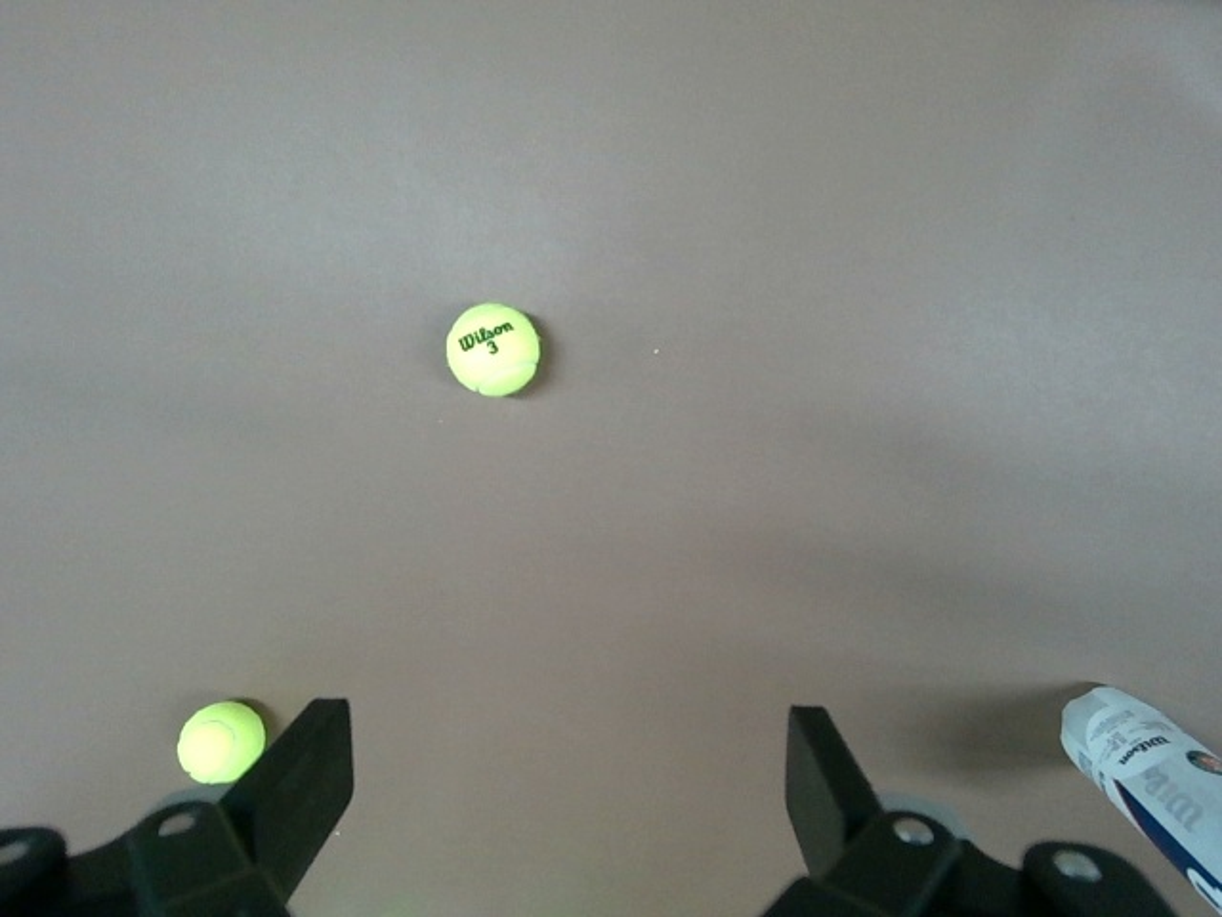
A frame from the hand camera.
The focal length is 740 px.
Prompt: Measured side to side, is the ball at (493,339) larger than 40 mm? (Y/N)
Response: Y

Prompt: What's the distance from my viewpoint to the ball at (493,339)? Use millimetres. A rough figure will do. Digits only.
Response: 532

